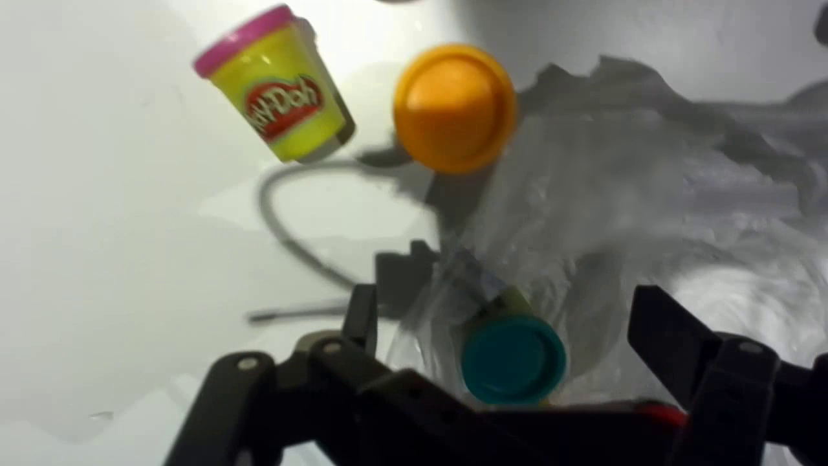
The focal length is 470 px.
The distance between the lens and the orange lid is 197mm.
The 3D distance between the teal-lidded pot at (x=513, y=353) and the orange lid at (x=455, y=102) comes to 122mm.
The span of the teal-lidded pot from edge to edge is 50mm.
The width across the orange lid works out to 50mm.
